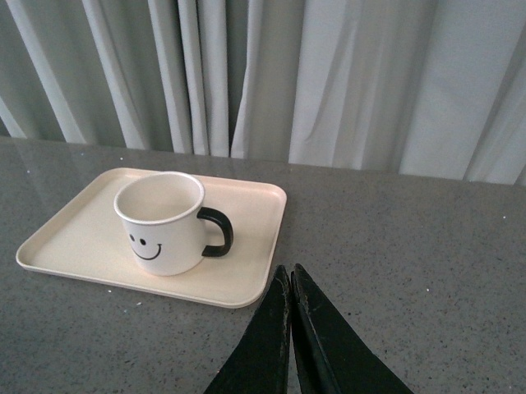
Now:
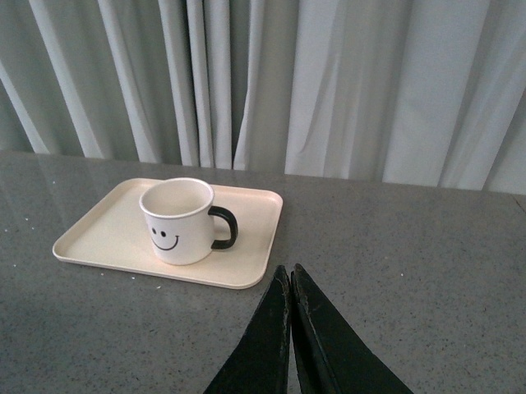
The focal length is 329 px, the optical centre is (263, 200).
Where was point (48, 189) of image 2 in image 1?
[21, 179]
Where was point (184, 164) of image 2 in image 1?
[176, 151]
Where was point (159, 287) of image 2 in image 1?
[139, 304]
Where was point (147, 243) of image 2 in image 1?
[128, 248]
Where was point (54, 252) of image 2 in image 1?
[18, 259]
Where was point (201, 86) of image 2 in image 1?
[193, 61]
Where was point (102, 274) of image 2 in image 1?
[73, 286]
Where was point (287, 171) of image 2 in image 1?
[291, 161]
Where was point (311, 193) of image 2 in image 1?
[319, 186]
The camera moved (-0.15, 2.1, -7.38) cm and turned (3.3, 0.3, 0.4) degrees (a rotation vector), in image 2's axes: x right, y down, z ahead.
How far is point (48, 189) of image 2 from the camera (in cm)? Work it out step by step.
In image 1: (21, 179)
Lens distortion: small
Corrected for the turn = (21, 179) rotated by (-3.3, -0.3, -0.4) degrees = (19, 200)
Parallax in x = 19 - 48 = -29 px
Pixels from centre = 19 - 263 = -244 px
Depth = (focal length * move right - pixels from centre * move ahead) / parallax = (329 * (-0.15) - (-244) * (-7.38)) / (-29) = (-49.35 - 1800.72) / (-29) = -1850.07 / (-29) = 63.8 cm
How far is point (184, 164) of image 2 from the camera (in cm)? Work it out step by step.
In image 1: (176, 151)
Lens distortion: small
Corrected for the turn = (176, 151) rotated by (-3.3, -0.3, -0.4) degrees = (174, 171)
Parallax in x = 174 - 184 = -10 px
Pixels from centre = 174 - 263 = -89 px
Depth = (focal length * move right - pixels from centre * move ahead) / parallax = (329 * (-0.15) - (-89) * (-7.38)) / (-10) = (-49.35 - 656.82) / (-10) = -706.17 / (-10) = 70.6 cm
